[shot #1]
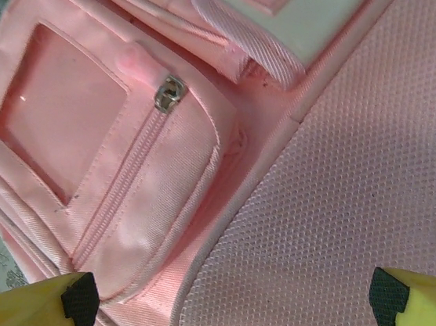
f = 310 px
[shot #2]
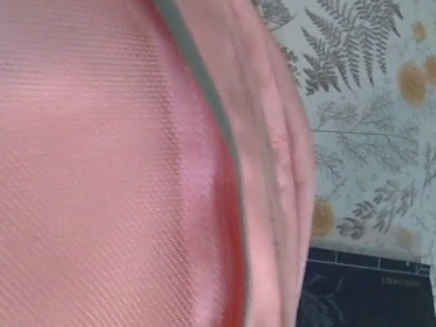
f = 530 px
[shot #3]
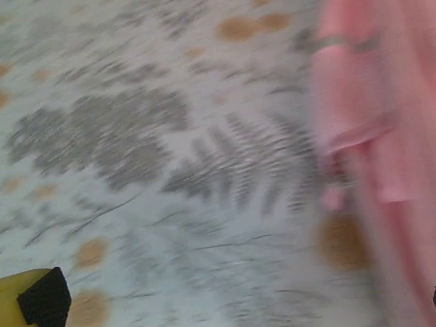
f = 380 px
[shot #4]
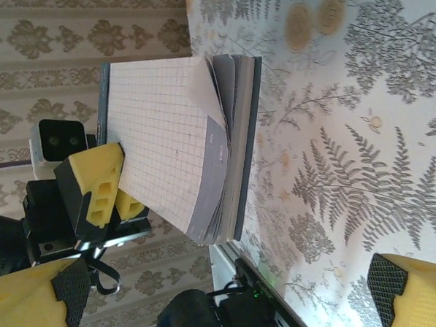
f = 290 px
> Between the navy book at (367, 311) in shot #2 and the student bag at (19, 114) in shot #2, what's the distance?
31.8 cm
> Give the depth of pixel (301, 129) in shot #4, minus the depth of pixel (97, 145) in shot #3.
-4.7 cm
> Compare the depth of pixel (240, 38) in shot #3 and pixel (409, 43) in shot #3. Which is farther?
pixel (240, 38) in shot #3
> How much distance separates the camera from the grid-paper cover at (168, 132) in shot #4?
16.1 cm
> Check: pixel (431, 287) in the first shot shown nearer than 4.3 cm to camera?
no
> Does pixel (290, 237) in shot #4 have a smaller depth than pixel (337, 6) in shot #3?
no
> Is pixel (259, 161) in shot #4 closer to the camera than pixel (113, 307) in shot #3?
no
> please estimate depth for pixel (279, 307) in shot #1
10.0 cm
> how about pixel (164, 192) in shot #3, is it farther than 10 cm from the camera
yes
